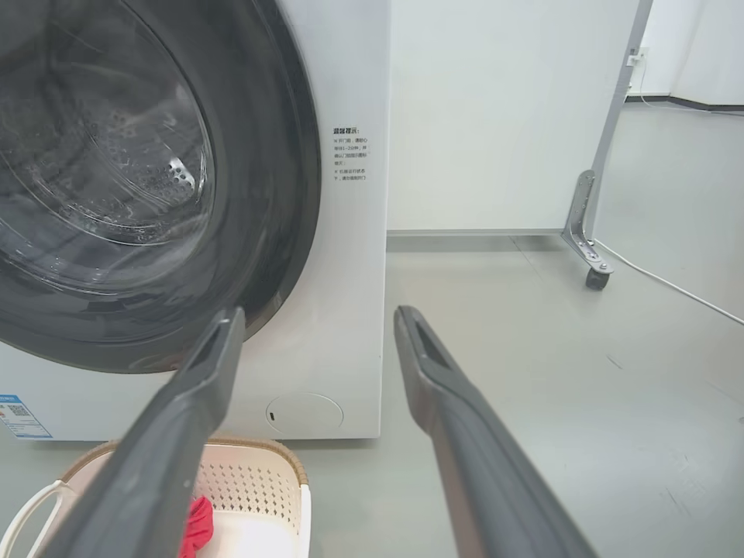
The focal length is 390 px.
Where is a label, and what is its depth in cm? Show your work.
Location: (350, 144)
Edge pixels: (350, 127), (351, 181)
Size in pixels = sqrt((351 - 350)**2 + (181 - 127)**2) = 54 px
Actual size ~ 4.5 cm
Depth = focal length * actual size / size in pixels = 390 * 4.5 / 54 = 32.5 cm
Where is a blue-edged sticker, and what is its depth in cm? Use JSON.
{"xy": [6, 405], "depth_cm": 55.1}
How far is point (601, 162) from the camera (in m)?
0.900
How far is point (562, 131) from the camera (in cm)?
86.2
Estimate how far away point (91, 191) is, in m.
0.415
